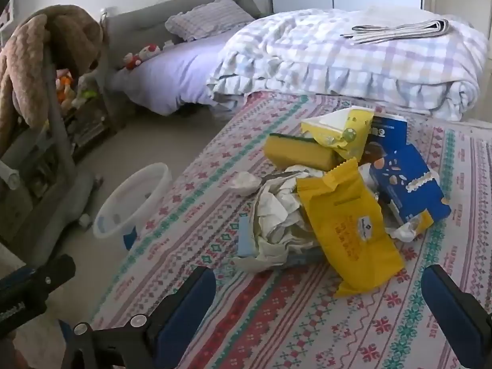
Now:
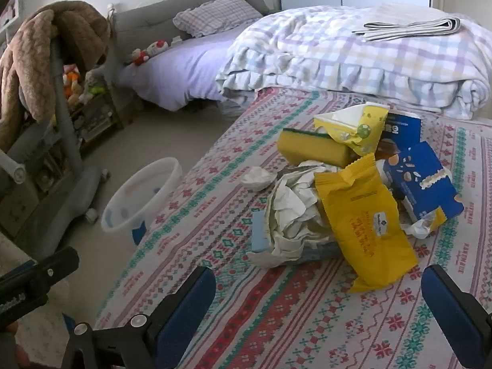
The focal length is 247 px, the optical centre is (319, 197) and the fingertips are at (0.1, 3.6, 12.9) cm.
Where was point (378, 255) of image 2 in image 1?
[363, 259]
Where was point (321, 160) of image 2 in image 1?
[308, 165]
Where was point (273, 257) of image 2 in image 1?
[258, 262]
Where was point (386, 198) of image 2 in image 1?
[369, 202]
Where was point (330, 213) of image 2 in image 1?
[313, 218]
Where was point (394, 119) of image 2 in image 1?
[381, 122]
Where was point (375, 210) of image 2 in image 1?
[359, 214]
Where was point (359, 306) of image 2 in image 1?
[345, 309]
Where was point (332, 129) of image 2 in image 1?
[318, 134]
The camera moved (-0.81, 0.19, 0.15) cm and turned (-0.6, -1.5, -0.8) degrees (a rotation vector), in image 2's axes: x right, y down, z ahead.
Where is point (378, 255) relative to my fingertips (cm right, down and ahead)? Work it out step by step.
Match in image 1: (363, 259)
Lens distortion: small
With the camera's turn undone = (363, 259) rotated by (0.6, 1.5, 0.8) degrees = (369, 257)
Disparity in x = 369 − 378 = -9 px, too small to triangulate
Depth ≈ 20.4 cm
Right of the camera ≈ 5.1 cm
Down from the camera ≈ 5.0 cm
Offset = (right, down, depth) − fingertips = (5.1, 5.0, 20.4) − (0.1, 3.6, 12.9) = (5.0, 1.4, 7.5) cm
Would closing now pinch that exact spot? no
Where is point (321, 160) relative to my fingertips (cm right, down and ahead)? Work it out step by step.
Match in image 1: (308, 165)
Lens distortion: small
With the camera's turn undone = (308, 165) rotated by (0.6, 1.5, 0.8) degrees = (315, 162)
Disparity in x = 315 − 321 = -6 px, too small to triangulate
Depth ≈ 28.9 cm
Right of the camera = (x − centre x) × depth / focal length = (321 − 319) × 28.9 / 247 = 0.2 cm
Down from the camera = (y − centre y) × depth / focal length = (160 − 197) × 28.9 / 247 = -4.3 cm
Offset = (right, down, depth) − fingertips = (0.2, -4.3, 28.9) − (0.1, 3.6, 12.9) = (0.1, -7.9, 16.0) cm
Would closing now pinch that exact spot? no
